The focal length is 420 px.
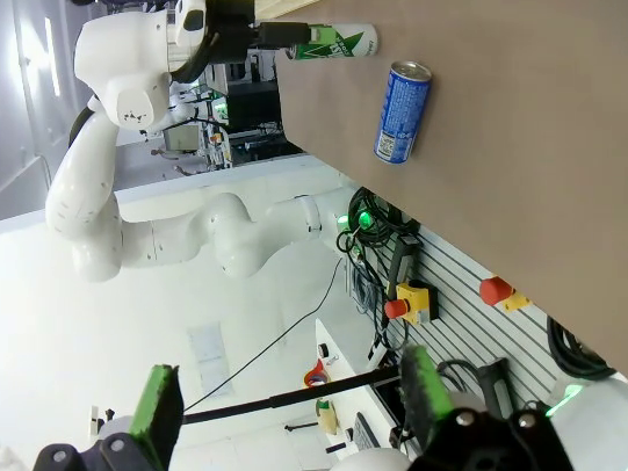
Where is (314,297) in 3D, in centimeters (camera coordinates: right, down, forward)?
(0.1, 34.5, 230.8)

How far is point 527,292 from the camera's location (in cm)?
41.1

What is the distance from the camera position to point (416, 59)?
19.94 inches

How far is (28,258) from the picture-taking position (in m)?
1.682

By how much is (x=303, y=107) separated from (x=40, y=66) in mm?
4072

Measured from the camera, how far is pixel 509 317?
630 mm

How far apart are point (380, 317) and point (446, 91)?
0.713m

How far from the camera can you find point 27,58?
123.58 inches

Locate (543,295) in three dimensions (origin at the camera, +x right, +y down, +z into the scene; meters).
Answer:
(0.240, 0.060, 0.388)

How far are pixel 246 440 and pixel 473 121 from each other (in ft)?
8.868

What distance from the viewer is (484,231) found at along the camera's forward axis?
0.463m

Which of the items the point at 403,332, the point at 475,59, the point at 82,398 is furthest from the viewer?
the point at 82,398

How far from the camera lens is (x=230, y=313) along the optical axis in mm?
2153

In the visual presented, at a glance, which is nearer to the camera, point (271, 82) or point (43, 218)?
point (43, 218)

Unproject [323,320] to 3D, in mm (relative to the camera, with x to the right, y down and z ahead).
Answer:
(31, 274, 1325)

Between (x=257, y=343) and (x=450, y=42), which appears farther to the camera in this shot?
(x=257, y=343)

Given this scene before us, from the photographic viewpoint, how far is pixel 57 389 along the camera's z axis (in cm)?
194.8

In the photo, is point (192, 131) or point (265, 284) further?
point (192, 131)

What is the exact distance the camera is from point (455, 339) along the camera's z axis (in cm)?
79.3

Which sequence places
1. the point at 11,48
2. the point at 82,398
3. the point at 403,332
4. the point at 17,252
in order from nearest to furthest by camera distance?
the point at 403,332, the point at 17,252, the point at 82,398, the point at 11,48

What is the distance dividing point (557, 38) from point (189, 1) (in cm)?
39.1

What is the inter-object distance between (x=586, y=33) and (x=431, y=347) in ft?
2.457

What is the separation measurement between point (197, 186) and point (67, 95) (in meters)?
3.950
